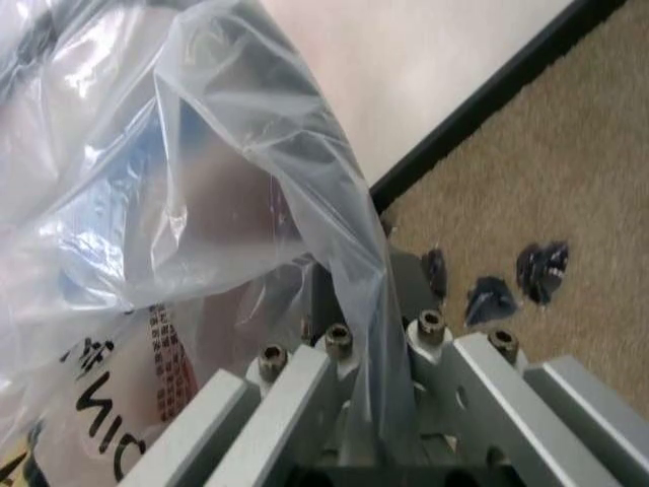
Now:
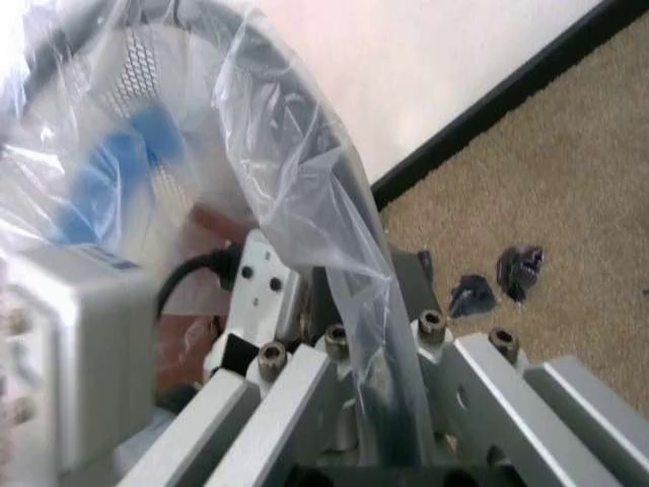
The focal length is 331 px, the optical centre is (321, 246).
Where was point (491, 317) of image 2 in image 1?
[511, 322]
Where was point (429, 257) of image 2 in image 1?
[441, 257]
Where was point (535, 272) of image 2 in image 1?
[560, 271]
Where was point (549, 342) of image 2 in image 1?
[577, 350]
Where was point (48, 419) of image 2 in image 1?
out of view
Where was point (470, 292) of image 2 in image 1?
[487, 296]
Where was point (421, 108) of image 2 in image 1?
[425, 97]
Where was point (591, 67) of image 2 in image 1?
[623, 23]
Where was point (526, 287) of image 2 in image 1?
[551, 289]
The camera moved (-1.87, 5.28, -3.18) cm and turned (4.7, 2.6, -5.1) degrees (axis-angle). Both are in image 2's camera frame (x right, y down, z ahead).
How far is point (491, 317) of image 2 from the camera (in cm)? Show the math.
Match in image 1: (511, 322)
Lens distortion: small, but non-square pixels can throw off triangulation
Depth by eye ≈ 43.1 cm
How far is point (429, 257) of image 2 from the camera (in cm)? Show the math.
Match in image 1: (441, 257)
Lens distortion: small
Corrected for the turn = (441, 257) rotated by (-4.7, -2.6, 5.1) degrees = (422, 294)
Shift in y = 294 − 257 = 37 px
Pixels from centre = 294 − 246 = 48 px
Depth = (focal length × move down − pixels from centre × move ahead) / shift = (331 × 5.28 − 48 × (-3.18)) / 37 = (1747.68 − (-152.64)) / 37 = 1900.32 / 37 = 51.4 cm
